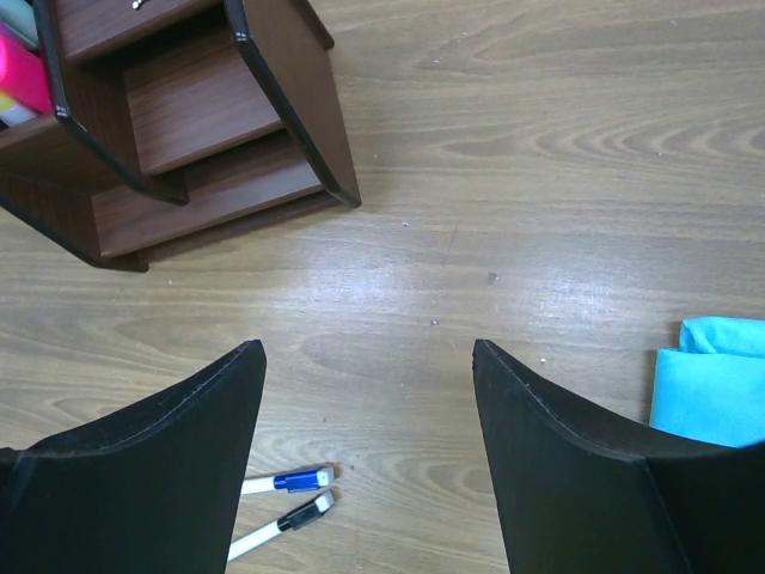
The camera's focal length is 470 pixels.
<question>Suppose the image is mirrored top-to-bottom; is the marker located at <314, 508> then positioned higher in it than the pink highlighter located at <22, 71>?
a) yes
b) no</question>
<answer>a)</answer>
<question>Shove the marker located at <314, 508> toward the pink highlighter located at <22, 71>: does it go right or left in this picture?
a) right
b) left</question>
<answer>b)</answer>
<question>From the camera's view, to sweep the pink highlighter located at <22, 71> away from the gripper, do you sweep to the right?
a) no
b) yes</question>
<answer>a)</answer>
